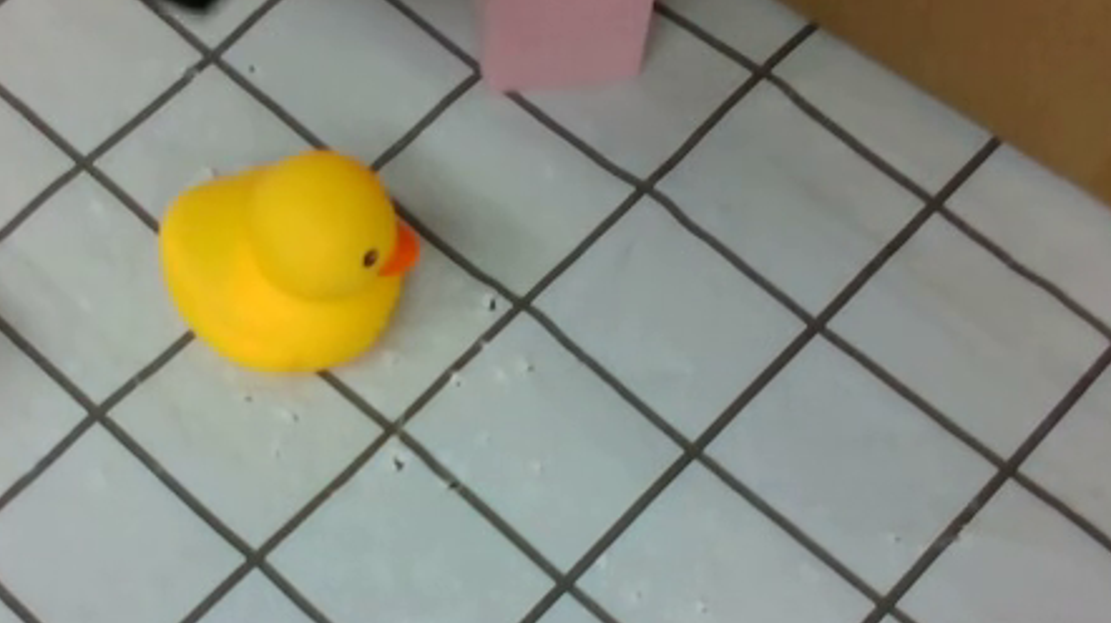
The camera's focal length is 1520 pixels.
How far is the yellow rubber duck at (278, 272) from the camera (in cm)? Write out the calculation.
True size ~ 5.1 cm
Opposite edges: (176, 303), (414, 231)
Size in pixels = sqrt((414 - 176)**2 + (303 - 231)**2) = 249 px
Depth = focal length * true size / size in pixels = 1520 * 5.1 / 249 = 31.1 cm
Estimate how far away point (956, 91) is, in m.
0.333
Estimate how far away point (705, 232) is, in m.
0.331
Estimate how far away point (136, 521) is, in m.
0.310
